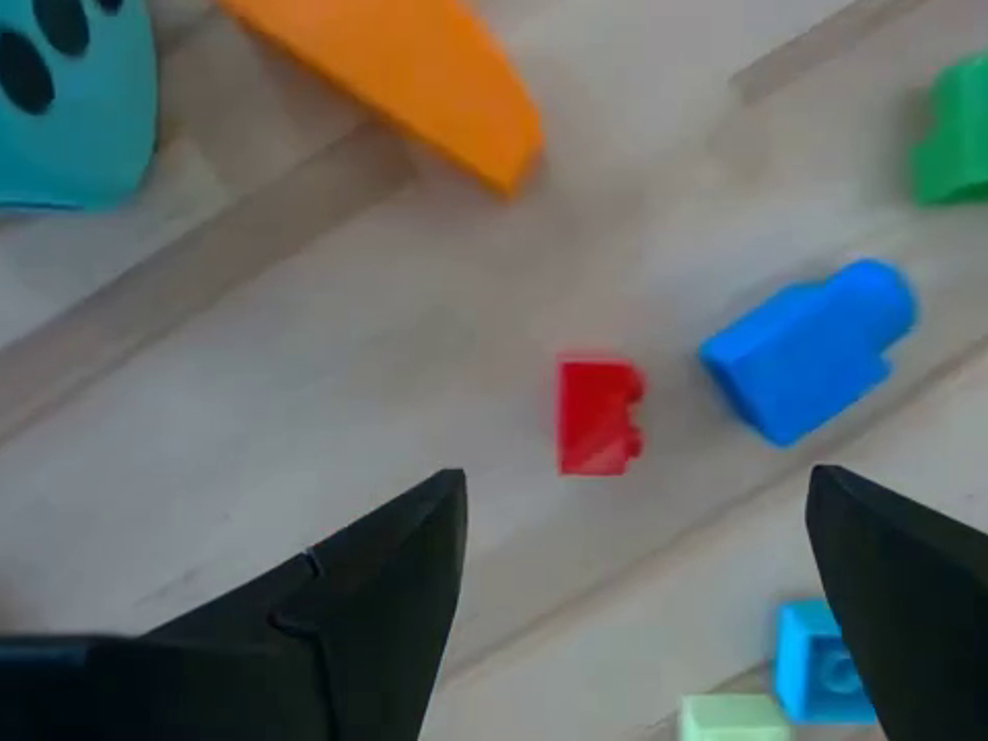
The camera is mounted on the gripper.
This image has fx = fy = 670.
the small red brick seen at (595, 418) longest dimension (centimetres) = 3
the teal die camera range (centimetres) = 14
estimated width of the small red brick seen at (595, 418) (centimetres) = 2
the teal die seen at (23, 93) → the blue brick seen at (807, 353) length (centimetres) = 20
